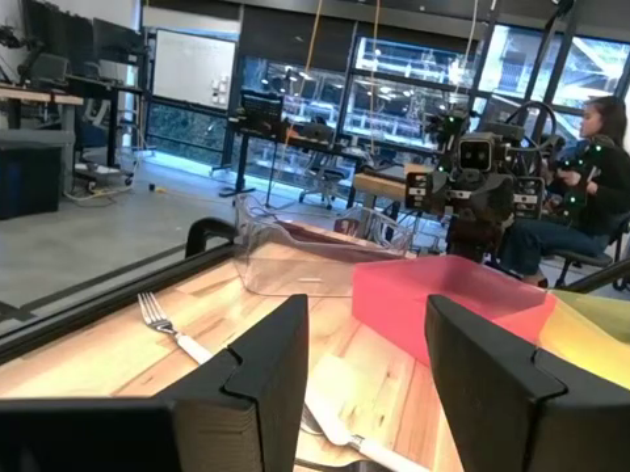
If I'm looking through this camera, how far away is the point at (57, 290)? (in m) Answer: 2.08 meters.
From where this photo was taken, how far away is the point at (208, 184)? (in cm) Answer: 473 centimeters.
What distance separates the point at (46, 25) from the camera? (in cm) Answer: 337 centimeters.
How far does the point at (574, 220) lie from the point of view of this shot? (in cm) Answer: 234 centimeters.
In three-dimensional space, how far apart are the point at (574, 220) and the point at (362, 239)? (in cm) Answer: 200 centimeters.
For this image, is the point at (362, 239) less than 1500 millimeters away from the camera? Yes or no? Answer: Yes.
